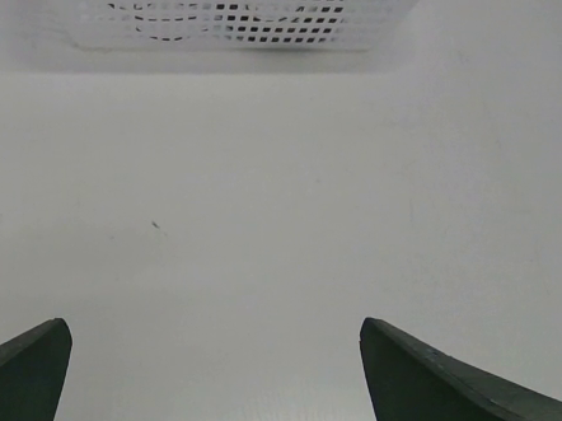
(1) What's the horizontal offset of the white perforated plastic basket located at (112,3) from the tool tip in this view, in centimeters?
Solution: left: 7.9 cm
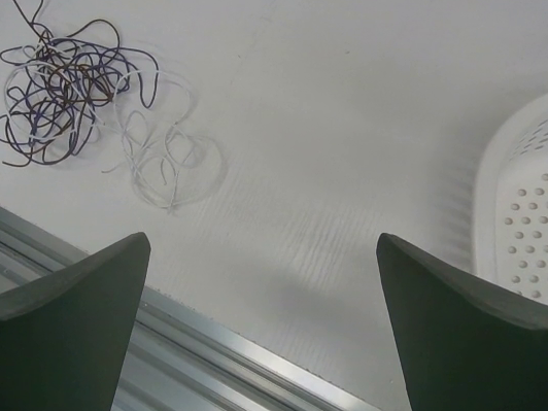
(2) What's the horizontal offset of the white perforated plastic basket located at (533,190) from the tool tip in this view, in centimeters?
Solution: right: 20.3 cm
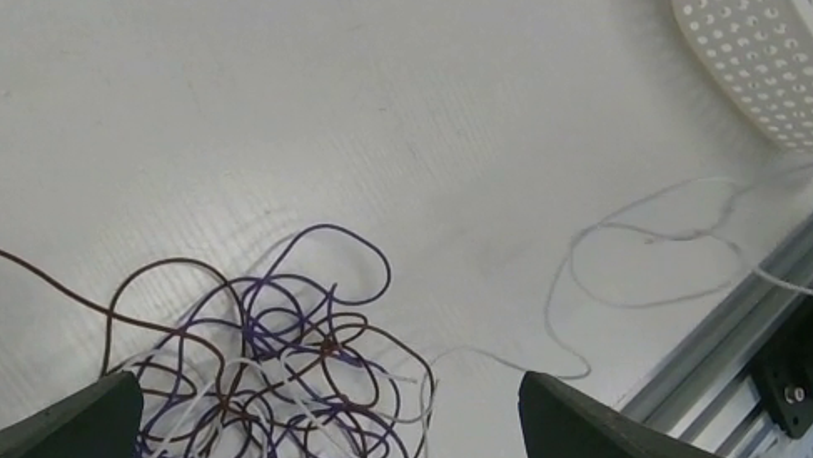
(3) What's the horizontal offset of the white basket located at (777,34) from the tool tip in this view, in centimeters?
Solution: right: 26.3 cm
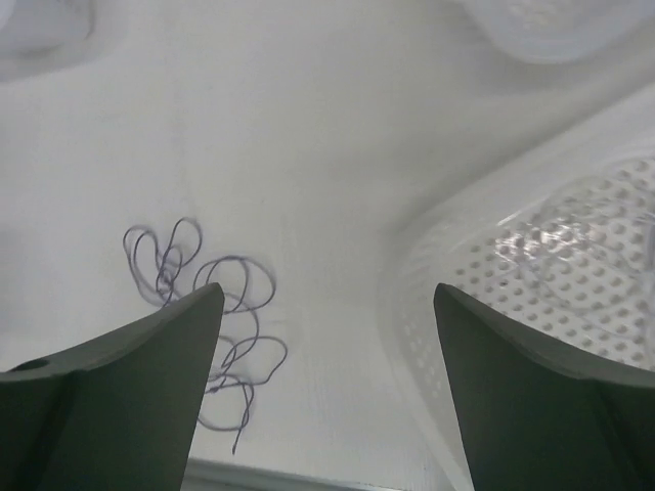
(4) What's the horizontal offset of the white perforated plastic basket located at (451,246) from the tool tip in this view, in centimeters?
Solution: right: 9.7 cm
